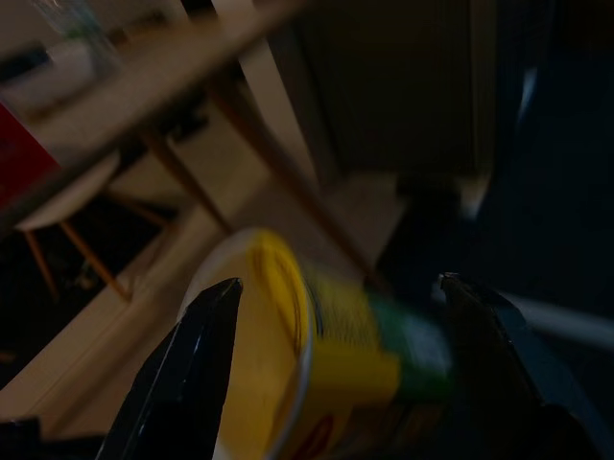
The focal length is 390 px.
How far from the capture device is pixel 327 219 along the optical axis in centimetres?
78.3

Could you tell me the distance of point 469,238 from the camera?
0.944m

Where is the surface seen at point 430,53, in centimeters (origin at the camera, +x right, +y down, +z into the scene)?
(27.3, -39.1, 88.1)

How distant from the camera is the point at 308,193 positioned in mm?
745

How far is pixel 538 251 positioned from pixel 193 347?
96.9 centimetres

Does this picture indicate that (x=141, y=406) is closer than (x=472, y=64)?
Yes

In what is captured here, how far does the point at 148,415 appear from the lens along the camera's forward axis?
0.065 metres

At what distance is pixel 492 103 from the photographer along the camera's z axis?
35.34 inches

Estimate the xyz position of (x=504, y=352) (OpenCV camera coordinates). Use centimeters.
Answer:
(3.9, 2.5, 7.7)

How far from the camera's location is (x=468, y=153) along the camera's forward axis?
99.2 centimetres

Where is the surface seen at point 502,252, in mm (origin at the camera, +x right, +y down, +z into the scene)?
(443, 63, 896)

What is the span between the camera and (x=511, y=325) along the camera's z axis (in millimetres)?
79

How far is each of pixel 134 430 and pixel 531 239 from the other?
0.997 m

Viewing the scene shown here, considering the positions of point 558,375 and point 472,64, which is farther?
point 472,64

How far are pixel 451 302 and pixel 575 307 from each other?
2.937ft

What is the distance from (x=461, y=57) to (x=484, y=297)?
91.4cm

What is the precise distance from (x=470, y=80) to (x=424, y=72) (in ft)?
0.342

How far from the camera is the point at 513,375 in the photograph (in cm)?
7.3

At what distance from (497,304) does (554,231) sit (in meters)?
0.963

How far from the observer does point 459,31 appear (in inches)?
32.97
